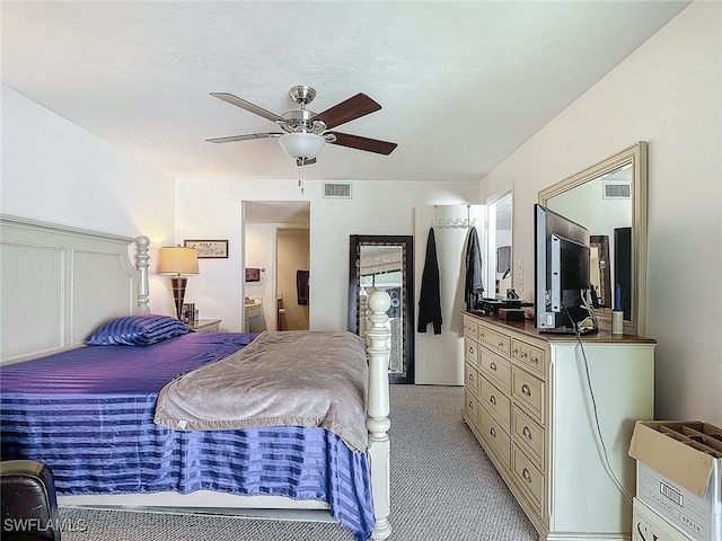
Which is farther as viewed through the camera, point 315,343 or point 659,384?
point 315,343

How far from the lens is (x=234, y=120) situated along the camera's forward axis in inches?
112

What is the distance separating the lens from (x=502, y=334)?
244cm

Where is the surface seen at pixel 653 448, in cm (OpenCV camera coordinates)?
(108, 66, 148)

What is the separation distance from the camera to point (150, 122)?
2891 millimetres

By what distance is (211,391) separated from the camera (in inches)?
70.3

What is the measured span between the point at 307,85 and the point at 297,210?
3.20 m

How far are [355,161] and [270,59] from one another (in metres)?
1.98

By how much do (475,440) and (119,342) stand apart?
278cm

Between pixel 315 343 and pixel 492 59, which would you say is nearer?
pixel 492 59

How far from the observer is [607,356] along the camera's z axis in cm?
175

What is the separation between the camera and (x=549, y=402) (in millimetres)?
1791

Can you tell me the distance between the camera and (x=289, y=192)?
4742mm

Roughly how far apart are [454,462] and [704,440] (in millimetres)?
1553

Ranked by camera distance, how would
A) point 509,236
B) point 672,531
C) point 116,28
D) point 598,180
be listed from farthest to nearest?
1. point 509,236
2. point 598,180
3. point 116,28
4. point 672,531

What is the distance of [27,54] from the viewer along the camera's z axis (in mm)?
2029

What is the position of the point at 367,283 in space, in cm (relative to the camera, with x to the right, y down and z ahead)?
(7, 15, 473)

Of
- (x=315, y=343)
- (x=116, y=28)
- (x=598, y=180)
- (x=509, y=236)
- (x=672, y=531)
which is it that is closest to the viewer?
(x=672, y=531)

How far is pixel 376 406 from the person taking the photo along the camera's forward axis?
1802 millimetres

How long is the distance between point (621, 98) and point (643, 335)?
1.21 meters

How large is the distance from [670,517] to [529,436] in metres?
0.65

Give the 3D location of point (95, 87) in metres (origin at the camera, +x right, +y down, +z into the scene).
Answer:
(-1.57, -1.08, 2.36)
